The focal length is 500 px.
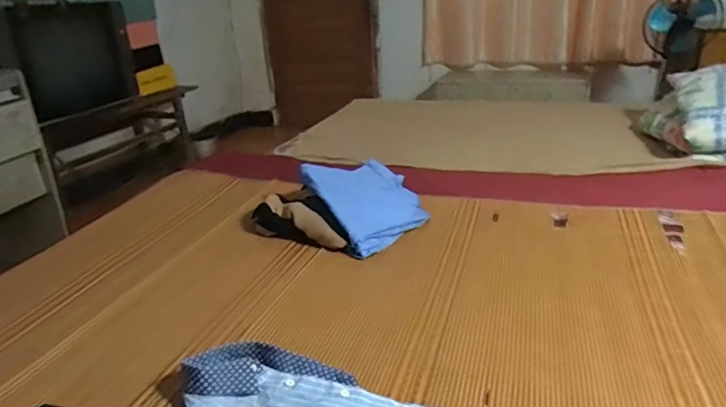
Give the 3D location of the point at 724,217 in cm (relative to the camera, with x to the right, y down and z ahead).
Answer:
(75.7, 2.9, 104.2)

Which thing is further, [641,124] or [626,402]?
[641,124]

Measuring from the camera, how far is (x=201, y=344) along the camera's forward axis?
79.2 cm

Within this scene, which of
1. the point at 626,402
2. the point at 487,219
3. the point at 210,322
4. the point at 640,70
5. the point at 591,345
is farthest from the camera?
the point at 640,70

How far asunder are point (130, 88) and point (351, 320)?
1.966 m

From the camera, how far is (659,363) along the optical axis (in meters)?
0.708

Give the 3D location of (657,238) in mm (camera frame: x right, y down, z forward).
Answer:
(592, 71, 1003)

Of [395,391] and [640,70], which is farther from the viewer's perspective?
[640,70]

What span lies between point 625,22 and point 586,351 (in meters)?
2.228

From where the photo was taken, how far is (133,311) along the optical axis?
853 millimetres

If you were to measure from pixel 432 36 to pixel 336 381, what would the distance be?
2300 mm

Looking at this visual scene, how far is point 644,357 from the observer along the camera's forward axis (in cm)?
71.9

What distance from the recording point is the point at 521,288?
88.4cm

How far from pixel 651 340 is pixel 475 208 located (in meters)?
0.507

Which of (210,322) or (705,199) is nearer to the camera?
(210,322)

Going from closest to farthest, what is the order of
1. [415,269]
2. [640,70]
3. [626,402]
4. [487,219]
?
[626,402]
[415,269]
[487,219]
[640,70]

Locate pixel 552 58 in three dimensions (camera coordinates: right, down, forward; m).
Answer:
(0.973, -0.744, 2.551)

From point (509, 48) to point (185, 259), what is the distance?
214.9 cm

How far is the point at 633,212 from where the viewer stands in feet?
3.619

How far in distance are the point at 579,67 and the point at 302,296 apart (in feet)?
7.433

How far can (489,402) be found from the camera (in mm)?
659

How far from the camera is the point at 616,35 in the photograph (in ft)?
8.079

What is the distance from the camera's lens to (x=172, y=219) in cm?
122.2
